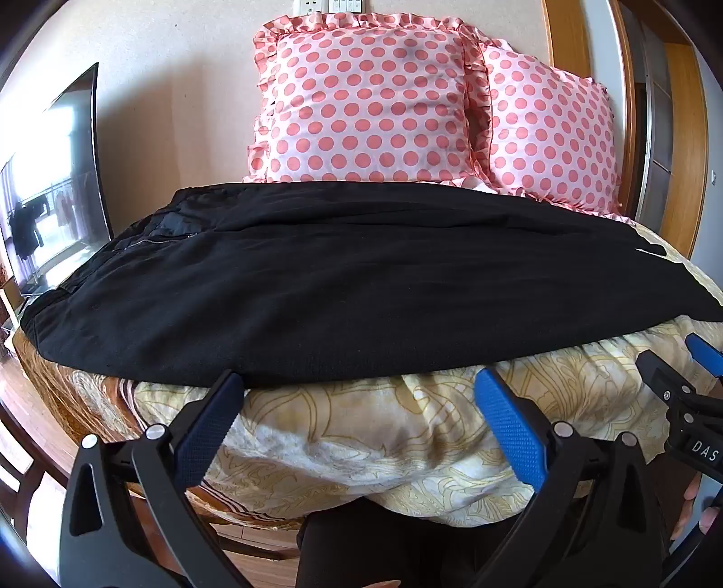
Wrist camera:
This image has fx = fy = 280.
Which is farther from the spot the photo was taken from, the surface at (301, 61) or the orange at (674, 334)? No orange visible
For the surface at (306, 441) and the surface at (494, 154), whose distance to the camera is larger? The surface at (494, 154)
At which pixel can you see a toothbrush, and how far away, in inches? Not in view
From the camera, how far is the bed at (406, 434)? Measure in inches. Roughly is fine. ~4 in
